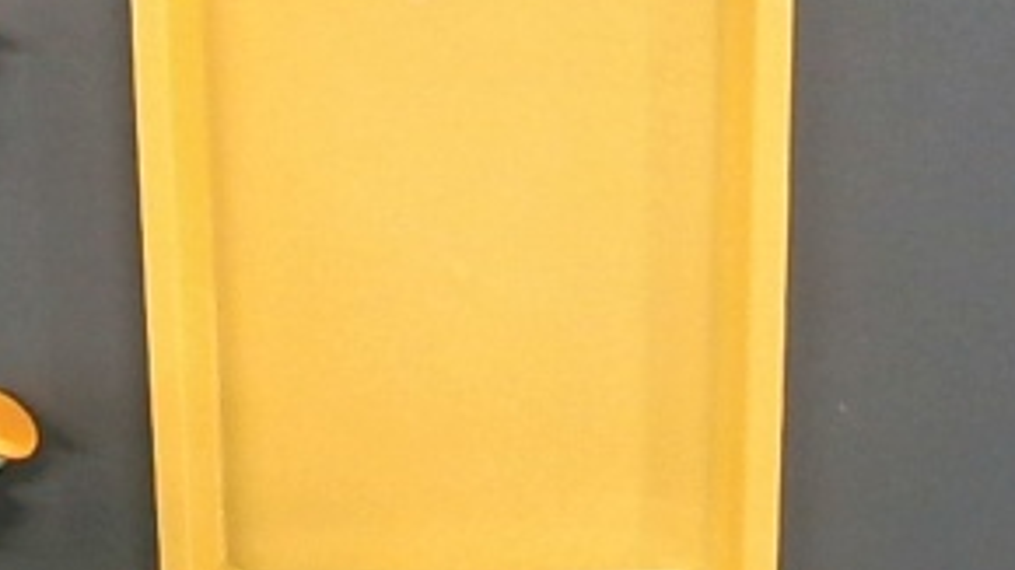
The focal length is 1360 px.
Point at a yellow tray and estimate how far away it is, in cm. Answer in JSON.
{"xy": [467, 113], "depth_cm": 57.7}
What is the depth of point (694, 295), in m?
0.587
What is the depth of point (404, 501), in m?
0.607
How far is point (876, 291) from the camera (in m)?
0.586
